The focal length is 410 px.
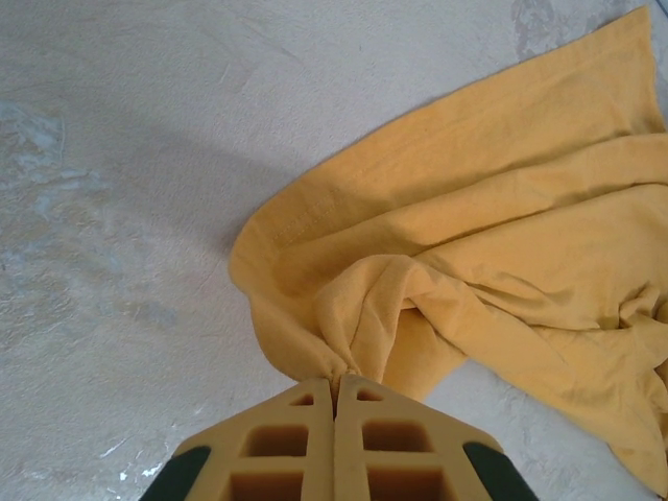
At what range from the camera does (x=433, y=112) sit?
24.3cm

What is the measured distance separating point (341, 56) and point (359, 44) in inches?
0.59

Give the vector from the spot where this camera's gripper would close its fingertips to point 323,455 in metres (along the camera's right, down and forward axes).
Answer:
(-0.002, -0.003, -0.032)

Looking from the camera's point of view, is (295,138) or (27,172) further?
(295,138)

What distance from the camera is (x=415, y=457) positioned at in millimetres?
60

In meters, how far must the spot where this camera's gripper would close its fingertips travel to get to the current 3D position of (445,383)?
0.177

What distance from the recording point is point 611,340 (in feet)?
1.119

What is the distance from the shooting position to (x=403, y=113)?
231 mm

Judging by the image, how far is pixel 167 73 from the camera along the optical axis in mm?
164

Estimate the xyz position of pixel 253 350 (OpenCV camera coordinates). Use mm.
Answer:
(-34, 46, 183)

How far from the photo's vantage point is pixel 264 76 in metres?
0.186

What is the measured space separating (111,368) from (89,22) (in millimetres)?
130

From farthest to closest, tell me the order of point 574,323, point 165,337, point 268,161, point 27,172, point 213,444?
point 574,323 → point 268,161 → point 165,337 → point 27,172 → point 213,444

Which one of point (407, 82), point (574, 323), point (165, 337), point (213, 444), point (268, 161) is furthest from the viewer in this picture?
point (574, 323)

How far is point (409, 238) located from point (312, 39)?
11.4 centimetres

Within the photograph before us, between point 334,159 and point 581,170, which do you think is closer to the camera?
point 334,159

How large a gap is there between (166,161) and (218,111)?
1.26 inches

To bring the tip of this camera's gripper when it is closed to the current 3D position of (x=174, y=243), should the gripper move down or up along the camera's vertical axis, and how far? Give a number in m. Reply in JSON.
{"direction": "up", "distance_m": 0.036}

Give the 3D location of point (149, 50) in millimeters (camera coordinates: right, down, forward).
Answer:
(-72, -78, 160)

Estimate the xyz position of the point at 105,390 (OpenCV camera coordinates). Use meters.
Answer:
(-0.084, 0.054, 0.152)

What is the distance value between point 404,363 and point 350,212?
0.085 meters

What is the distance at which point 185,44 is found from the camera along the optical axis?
16.7cm

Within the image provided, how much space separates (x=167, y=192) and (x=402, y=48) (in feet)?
0.512

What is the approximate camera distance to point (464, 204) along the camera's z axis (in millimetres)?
245

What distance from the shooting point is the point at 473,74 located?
26.4 centimetres

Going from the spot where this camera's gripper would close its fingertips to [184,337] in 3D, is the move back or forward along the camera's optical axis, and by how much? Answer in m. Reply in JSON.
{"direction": "forward", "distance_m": 0.073}

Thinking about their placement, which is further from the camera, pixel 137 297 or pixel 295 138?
pixel 295 138
